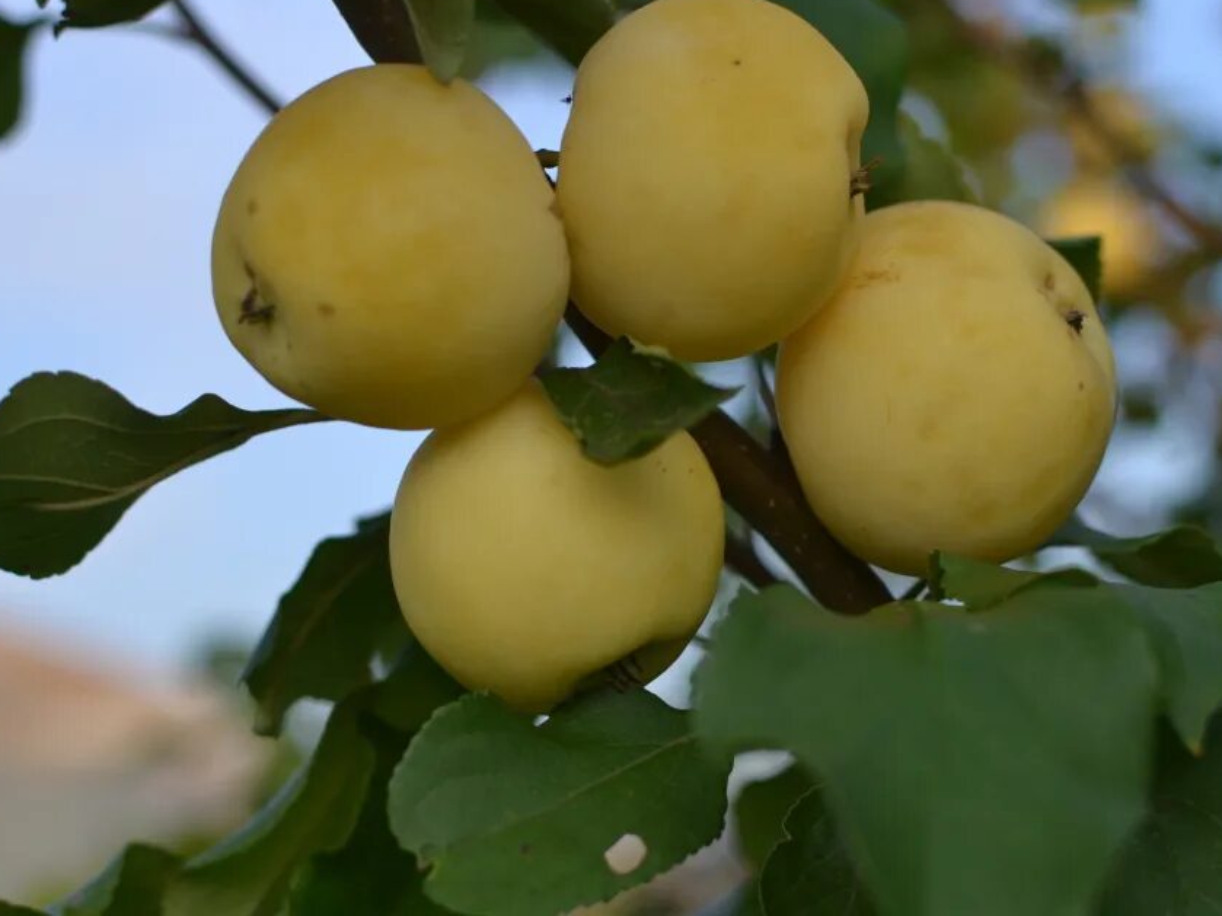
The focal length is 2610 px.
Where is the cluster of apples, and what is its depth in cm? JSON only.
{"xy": [682, 270], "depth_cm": 38.6}
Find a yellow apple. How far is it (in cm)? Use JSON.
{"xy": [947, 389], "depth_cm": 39.7}
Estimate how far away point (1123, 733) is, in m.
0.33
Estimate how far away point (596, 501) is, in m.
0.38
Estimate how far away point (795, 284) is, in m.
0.39
